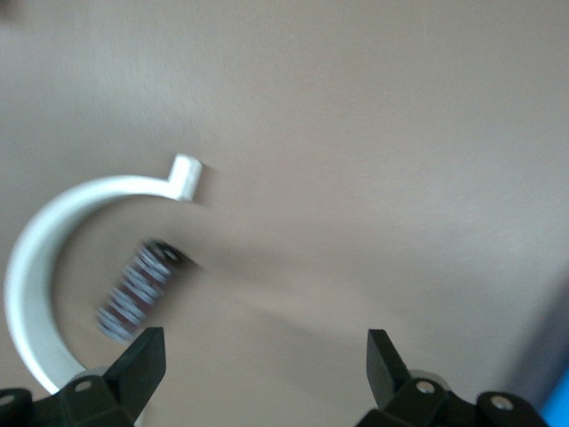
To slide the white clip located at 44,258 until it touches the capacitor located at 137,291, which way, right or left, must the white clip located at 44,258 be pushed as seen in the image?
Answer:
right
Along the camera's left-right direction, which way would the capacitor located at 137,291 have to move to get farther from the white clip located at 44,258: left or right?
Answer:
right
